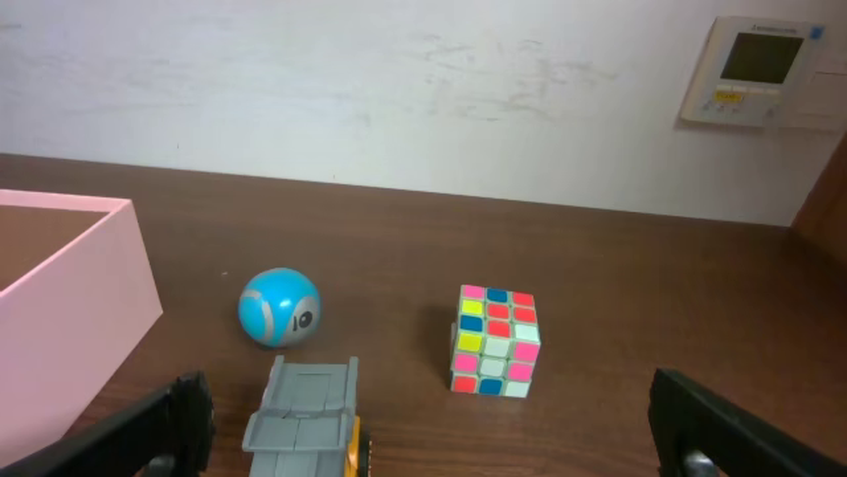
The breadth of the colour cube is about fifty-seven millimetres.
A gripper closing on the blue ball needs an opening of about fifty-seven millimetres.
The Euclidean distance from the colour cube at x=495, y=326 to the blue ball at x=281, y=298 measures one hundred fifty-two millimetres.
